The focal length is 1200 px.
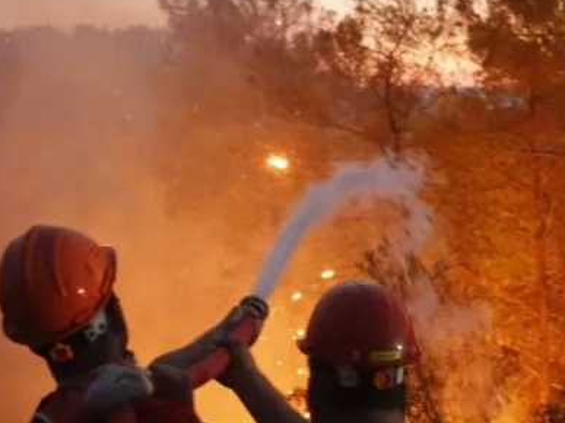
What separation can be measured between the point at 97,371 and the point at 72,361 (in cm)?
23

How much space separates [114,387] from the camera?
2478 mm

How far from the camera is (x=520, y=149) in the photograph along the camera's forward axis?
1109 cm

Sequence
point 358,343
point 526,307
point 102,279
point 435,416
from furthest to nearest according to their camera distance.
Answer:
point 526,307
point 435,416
point 102,279
point 358,343

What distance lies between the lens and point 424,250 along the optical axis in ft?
35.8

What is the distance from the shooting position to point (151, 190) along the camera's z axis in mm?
12748

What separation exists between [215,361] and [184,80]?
959cm

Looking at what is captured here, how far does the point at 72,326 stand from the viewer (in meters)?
2.80

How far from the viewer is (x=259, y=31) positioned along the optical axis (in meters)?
11.8

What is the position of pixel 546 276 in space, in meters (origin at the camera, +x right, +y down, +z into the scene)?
(2.49, 0.61, 11.20)

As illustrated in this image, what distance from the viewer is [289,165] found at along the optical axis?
11619 mm

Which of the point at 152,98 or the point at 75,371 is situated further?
the point at 152,98

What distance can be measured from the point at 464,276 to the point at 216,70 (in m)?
3.30

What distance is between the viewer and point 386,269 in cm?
939

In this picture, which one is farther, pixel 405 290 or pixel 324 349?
pixel 405 290

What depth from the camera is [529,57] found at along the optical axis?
1086 cm

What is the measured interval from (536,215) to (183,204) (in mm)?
3659

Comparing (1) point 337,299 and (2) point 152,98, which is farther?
(2) point 152,98

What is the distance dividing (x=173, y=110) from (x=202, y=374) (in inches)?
383

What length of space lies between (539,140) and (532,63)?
710 millimetres

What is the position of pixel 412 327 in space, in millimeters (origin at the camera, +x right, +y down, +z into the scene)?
(281, 251, 2575)

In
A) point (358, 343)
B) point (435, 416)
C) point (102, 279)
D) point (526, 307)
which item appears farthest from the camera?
point (526, 307)

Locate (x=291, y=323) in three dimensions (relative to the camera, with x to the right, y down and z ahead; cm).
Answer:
(8, 102, 1095)
